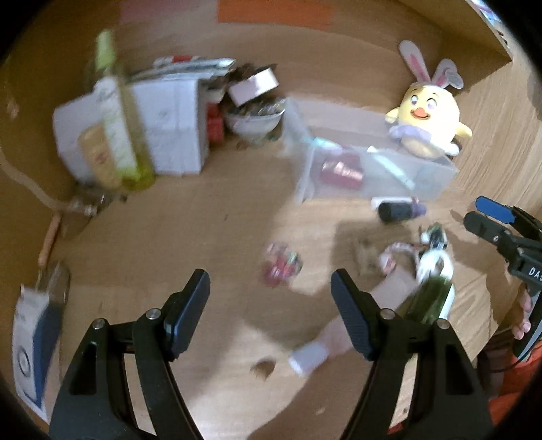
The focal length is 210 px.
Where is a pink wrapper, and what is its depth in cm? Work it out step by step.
Position in the image: (281, 264)
Edges: (263, 262), (301, 269)
Apparent span = √((301 - 263)² + (269 - 262)²) = 39 px
Physical span ≈ 3.5 cm
Distance from the camera = focal length · physical span / apparent span = 210 · 3.5 / 39 = 18.8 cm
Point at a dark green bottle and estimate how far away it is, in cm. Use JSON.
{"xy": [427, 298], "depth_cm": 13.1}
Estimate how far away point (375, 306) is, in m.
0.076
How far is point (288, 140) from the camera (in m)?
0.302
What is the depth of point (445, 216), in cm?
25.3
